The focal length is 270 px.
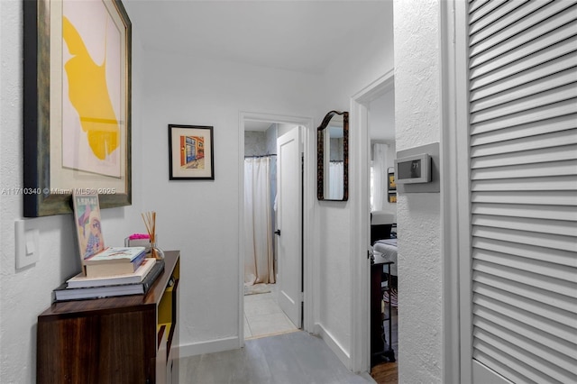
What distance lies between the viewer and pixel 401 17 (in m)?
1.11

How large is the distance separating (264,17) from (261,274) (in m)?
3.47

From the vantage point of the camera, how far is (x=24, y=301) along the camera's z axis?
0.68m

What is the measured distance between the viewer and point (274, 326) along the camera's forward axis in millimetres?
2828

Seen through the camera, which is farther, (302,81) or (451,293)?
(302,81)

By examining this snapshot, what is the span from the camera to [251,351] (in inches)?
93.7

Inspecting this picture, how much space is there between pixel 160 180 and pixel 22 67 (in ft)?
5.46

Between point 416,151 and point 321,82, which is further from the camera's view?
point 321,82

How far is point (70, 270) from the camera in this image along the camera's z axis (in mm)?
917

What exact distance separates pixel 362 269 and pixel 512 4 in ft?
5.67

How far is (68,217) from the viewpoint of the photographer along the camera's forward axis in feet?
2.96

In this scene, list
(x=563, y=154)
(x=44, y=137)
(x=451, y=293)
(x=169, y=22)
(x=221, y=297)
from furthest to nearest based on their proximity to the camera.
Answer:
(x=221, y=297) > (x=169, y=22) > (x=451, y=293) > (x=44, y=137) > (x=563, y=154)

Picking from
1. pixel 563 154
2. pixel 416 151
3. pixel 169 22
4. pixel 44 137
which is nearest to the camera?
pixel 563 154

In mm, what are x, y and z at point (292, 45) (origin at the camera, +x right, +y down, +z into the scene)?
(33, -1207, 2213)

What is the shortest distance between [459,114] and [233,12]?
1.64m

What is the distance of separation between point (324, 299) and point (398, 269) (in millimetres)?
1617

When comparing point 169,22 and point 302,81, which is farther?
point 302,81

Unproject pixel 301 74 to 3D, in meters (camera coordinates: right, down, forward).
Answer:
(0.13, -1.18, 2.69)

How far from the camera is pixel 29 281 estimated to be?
697 mm

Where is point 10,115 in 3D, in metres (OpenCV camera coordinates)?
(-0.67, -0.18, 0.65)

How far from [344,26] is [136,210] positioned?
6.68 feet

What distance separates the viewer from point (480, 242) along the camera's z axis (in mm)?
794

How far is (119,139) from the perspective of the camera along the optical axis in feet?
4.66
